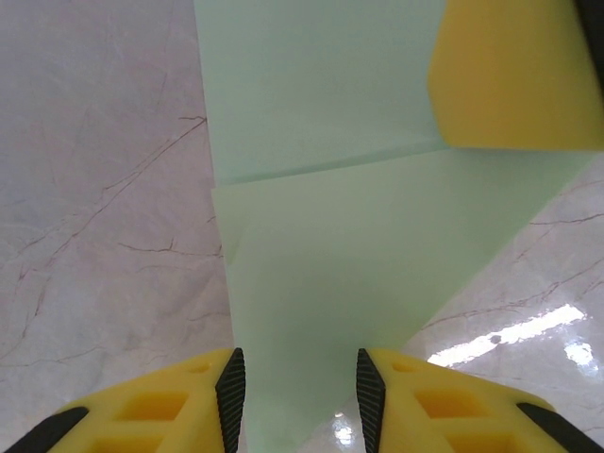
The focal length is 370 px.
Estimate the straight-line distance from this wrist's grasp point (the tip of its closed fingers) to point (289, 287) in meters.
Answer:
0.024

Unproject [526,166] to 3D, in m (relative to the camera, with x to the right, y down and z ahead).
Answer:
(0.062, -0.017, 0.100)

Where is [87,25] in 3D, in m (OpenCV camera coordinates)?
(-0.063, -0.061, 0.110)

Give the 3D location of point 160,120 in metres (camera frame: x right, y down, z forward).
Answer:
(-0.040, -0.032, 0.109)

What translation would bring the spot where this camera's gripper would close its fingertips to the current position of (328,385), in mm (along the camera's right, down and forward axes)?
(9, 12, 17)

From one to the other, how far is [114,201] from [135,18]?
0.054 metres

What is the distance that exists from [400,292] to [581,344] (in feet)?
0.169

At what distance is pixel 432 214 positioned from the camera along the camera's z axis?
10.3cm

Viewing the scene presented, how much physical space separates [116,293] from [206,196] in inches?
1.62

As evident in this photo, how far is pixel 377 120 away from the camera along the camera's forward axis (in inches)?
4.05

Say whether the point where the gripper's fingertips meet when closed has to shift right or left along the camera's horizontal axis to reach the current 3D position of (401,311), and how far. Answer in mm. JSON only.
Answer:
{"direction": "right", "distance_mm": 29}

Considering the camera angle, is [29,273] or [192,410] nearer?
[192,410]

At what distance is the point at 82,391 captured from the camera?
0.116 metres

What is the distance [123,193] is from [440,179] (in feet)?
0.304

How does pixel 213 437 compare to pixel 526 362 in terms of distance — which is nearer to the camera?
pixel 213 437

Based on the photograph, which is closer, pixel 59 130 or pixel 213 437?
pixel 213 437

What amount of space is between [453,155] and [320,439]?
9.1 cm

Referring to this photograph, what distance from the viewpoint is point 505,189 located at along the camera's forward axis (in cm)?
10.0

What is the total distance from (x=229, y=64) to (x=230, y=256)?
0.055m

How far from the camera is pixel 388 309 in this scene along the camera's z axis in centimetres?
10.6

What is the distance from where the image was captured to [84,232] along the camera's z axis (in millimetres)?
113

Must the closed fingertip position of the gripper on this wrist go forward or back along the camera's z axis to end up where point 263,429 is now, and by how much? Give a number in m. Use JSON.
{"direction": "forward", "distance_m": 0.019}

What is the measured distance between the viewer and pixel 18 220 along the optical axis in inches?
4.53

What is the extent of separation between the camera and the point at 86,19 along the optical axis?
110 millimetres

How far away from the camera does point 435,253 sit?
104 mm
